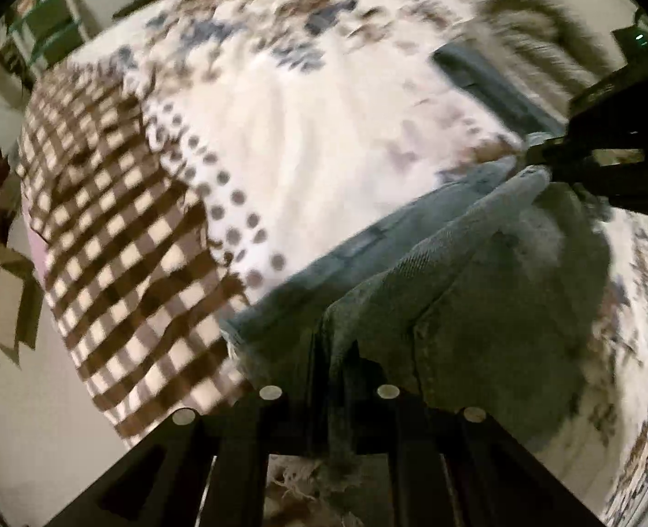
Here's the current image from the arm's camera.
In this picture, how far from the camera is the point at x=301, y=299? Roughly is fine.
Estimated at 16 centimetres.
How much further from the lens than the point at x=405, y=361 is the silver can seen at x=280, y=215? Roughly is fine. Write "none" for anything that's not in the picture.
none
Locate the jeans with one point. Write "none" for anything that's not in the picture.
x=451, y=301
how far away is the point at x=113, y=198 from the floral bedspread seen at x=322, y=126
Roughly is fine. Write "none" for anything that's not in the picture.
That's roughly 20 centimetres.
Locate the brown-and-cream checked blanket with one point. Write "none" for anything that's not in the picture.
x=120, y=227
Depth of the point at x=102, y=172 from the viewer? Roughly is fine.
Depth: 20 centimetres.
